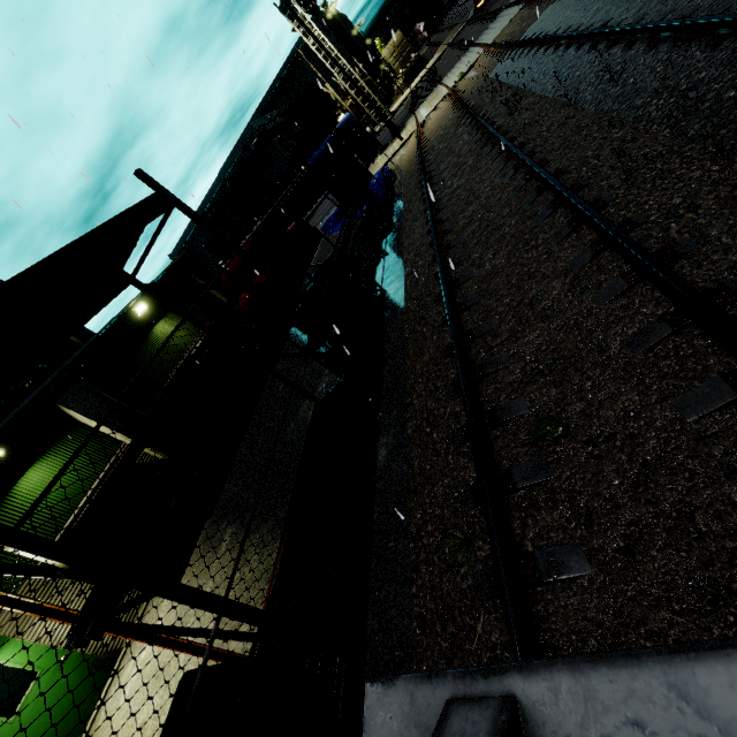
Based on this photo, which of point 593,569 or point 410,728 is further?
point 593,569

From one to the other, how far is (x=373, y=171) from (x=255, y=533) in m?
21.9

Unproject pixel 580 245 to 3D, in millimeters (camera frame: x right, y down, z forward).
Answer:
(2565, -1481, 4449)

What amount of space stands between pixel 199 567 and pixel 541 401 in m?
8.11

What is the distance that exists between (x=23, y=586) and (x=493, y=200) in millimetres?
12820

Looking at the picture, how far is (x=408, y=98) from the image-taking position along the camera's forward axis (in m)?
34.6

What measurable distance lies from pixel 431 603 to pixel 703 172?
510cm

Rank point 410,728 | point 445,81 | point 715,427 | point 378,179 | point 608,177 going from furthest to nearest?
1. point 445,81
2. point 378,179
3. point 608,177
4. point 715,427
5. point 410,728

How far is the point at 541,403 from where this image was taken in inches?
142

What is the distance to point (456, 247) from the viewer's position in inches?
280

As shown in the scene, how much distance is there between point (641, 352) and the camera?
10.2ft

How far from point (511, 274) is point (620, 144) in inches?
91.8

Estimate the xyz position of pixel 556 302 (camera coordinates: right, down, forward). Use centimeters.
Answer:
(216, -76, 423)

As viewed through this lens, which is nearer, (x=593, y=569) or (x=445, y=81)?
(x=593, y=569)

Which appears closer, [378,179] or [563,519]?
[563,519]

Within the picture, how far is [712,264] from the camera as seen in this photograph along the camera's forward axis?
307 centimetres

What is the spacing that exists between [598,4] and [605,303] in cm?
1027

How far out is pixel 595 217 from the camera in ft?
13.7

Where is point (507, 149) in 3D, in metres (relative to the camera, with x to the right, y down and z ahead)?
(2.94, -4.65, 7.81)

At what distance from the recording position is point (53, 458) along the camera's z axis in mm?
9617

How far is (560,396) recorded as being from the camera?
137 inches

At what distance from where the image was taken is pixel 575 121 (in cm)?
655

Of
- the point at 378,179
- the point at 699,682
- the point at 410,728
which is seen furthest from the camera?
the point at 378,179
